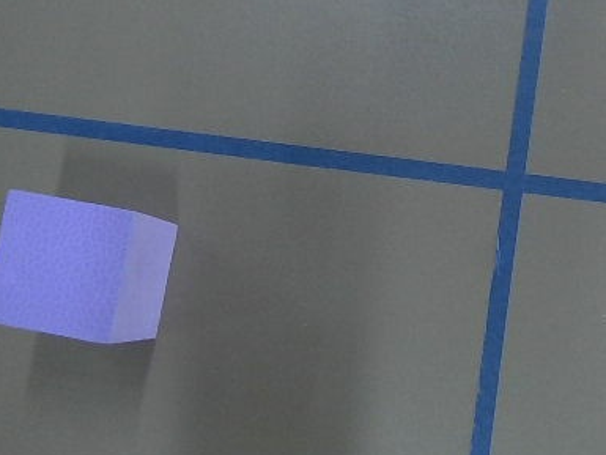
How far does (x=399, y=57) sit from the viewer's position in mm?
384

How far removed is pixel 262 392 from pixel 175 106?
15.9cm

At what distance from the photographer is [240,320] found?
0.384m

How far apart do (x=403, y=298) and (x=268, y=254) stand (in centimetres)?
7.5

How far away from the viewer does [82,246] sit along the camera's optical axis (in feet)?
1.102

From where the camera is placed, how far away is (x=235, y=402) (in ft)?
1.250

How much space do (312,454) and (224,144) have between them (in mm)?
169

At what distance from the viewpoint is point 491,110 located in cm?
37.5

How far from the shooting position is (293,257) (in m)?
0.383

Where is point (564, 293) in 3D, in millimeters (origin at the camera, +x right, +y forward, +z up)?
(134, 363, -34)

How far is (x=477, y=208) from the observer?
1.221ft

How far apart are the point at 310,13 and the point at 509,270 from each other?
173 millimetres

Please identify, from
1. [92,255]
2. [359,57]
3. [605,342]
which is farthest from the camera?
[359,57]

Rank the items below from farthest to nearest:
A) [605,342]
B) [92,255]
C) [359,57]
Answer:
1. [359,57]
2. [605,342]
3. [92,255]

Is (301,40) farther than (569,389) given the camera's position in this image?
Yes

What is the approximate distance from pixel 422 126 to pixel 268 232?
0.099m

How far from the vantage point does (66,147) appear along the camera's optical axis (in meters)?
0.405

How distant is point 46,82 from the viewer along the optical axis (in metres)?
0.410

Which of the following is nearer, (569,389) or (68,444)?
(569,389)

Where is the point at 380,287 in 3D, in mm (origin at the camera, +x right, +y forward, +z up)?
(40, 376, -31)

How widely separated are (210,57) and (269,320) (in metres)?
0.145

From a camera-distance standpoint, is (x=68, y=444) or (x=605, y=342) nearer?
(x=605, y=342)

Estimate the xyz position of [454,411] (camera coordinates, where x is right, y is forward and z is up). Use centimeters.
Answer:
(7.7, 36.5, -9.4)
